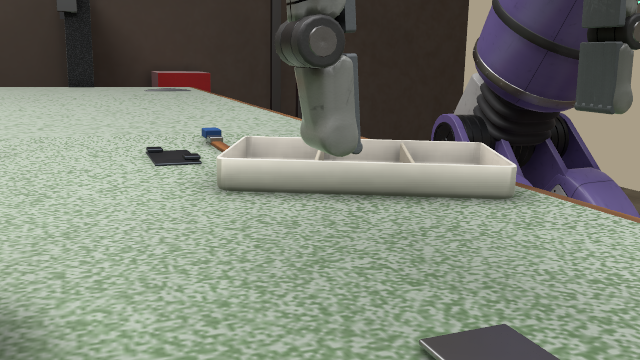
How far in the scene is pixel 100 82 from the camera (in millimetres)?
2554

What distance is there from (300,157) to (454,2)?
2.683 meters

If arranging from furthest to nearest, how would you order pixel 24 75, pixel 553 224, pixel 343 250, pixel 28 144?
pixel 24 75, pixel 28 144, pixel 553 224, pixel 343 250

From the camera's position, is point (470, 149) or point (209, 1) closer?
point (470, 149)

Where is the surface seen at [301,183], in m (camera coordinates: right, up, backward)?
(-0.016, -0.003, -0.528)

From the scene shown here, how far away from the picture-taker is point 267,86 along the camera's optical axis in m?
2.826

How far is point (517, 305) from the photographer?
0.985 feet

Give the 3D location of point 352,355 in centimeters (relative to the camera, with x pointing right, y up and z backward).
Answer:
(1.3, -7.1, -24.7)

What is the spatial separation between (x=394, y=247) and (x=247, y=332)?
0.484ft

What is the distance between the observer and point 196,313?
283mm

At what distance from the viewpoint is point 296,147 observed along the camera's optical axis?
0.671 m

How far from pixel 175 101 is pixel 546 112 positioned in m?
0.874

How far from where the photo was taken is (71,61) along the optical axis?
199.6cm

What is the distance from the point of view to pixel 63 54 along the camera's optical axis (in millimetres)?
2482

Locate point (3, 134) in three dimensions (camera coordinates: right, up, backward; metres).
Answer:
(-0.448, 0.064, -0.866)

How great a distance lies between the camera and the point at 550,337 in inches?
10.48

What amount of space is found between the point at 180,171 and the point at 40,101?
977mm

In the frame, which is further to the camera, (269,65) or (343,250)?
(269,65)

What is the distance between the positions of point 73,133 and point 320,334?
73.5 centimetres

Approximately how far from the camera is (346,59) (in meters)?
0.177

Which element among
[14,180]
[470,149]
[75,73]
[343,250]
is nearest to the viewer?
[343,250]

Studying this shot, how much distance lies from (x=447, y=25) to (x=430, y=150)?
2.622 metres

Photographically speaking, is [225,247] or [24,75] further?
[24,75]
